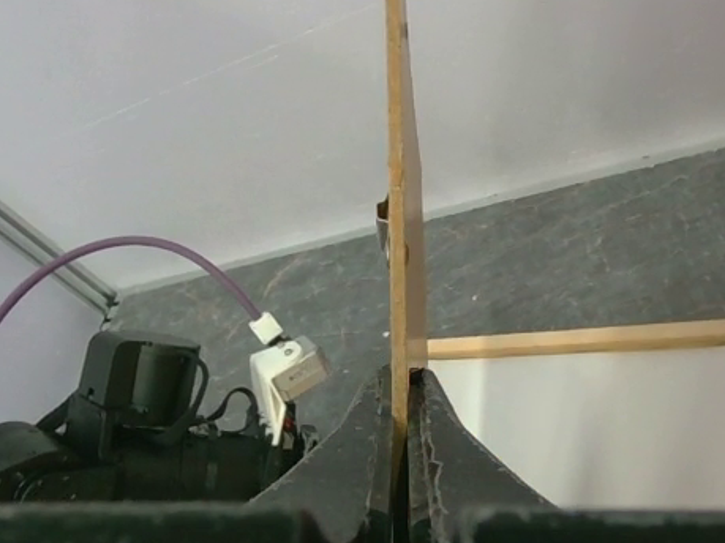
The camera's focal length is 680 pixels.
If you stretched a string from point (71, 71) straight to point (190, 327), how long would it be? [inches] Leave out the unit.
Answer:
12.6
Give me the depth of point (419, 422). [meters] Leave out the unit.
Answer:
0.108
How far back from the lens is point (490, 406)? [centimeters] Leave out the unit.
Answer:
57.4
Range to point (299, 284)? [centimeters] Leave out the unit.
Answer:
81.5
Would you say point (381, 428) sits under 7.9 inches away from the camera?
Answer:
yes
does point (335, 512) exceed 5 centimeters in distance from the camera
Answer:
yes
